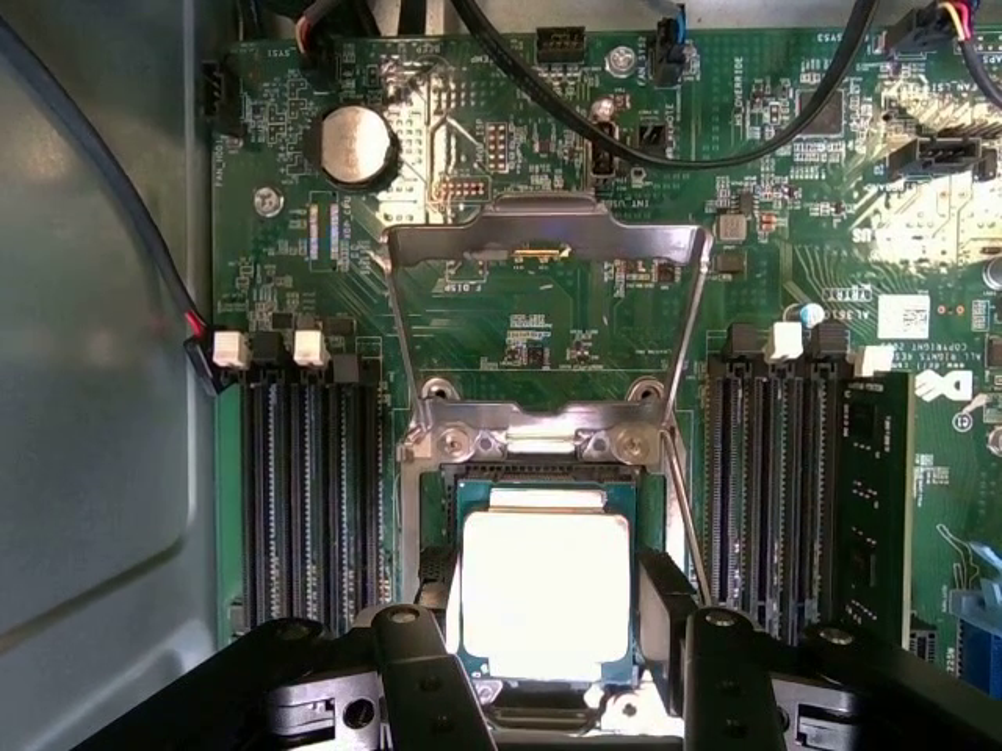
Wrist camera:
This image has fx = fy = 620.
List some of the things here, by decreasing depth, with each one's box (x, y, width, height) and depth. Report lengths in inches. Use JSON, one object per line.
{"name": "black memory slot", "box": [240, 383, 26, 246], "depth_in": 6.6}
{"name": "black memory slot", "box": [246, 383, 25, 244], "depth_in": 6.6}
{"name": "black memory slot", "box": [335, 385, 25, 249], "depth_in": 6.6}
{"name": "black memory slot", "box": [268, 380, 25, 238], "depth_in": 6.6}
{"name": "black memory slot", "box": [287, 383, 25, 235], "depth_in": 6.6}
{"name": "black memory slot", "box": [360, 386, 24, 221], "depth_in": 6.5}
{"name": "black memory slot", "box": [313, 385, 28, 246], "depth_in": 6.5}
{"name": "black memory slot", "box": [705, 360, 26, 242], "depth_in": 6.4}
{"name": "black memory slot", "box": [780, 372, 29, 271], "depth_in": 6.3}
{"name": "green motherboard", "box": [213, 30, 789, 641], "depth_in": 6.3}
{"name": "black memory slot", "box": [759, 372, 29, 263], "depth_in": 6.3}
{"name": "black memory slot", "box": [742, 377, 28, 247], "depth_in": 6.3}
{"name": "black memory slot", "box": [813, 371, 28, 249], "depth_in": 6.2}
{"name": "black cable", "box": [0, 16, 207, 319], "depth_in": 4.7}

